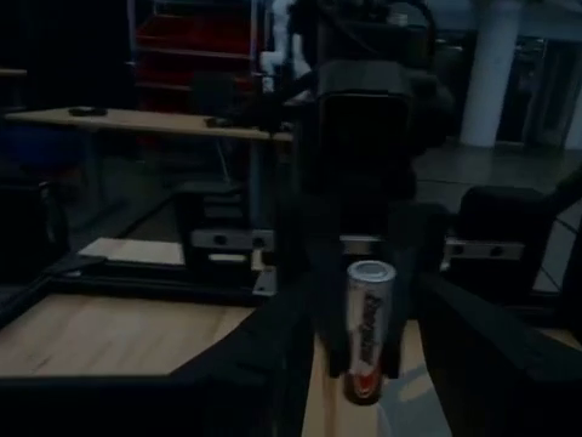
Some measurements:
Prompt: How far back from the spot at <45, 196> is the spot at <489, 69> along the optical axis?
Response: 2.369 meters

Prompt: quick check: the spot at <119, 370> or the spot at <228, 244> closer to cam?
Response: the spot at <228, 244>

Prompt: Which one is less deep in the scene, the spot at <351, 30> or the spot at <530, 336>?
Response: the spot at <530, 336>

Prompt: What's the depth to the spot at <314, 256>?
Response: 0.166 meters

